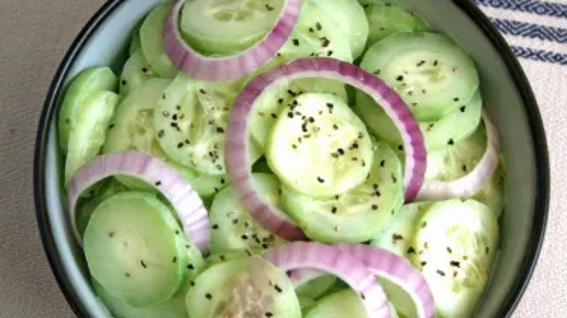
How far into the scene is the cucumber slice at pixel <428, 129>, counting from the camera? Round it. 43 centimeters
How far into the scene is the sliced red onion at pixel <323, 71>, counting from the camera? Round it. 42 centimeters
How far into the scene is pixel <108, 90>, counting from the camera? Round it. 45 centimeters
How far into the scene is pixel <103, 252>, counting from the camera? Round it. 42 centimeters
